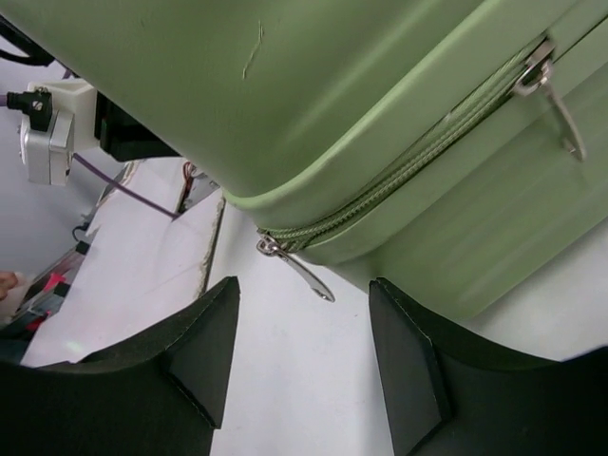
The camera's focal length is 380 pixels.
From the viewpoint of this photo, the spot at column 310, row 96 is 10 centimetres away.
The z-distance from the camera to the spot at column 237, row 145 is 11 centimetres.
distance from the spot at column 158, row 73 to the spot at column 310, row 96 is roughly 4 centimetres
